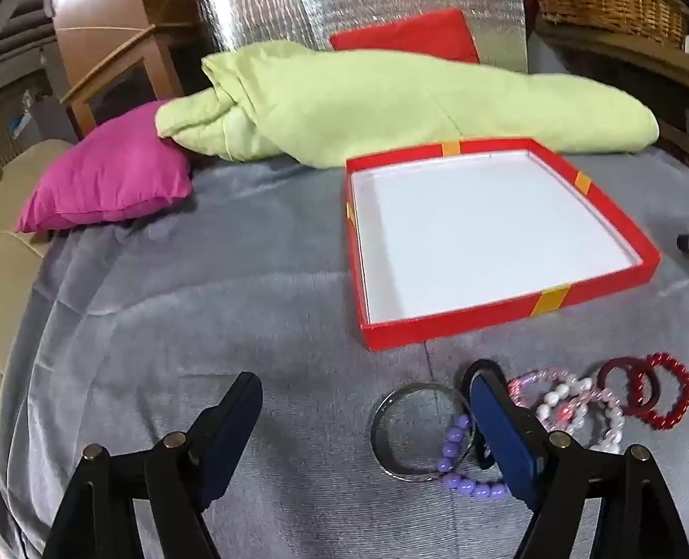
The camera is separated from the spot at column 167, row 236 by 45.7 centimetres.
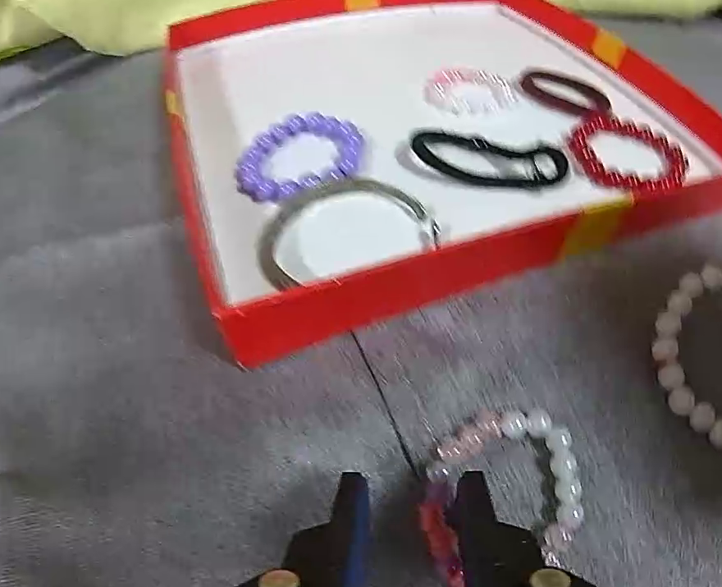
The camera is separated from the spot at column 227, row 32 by 31.6 centimetres.
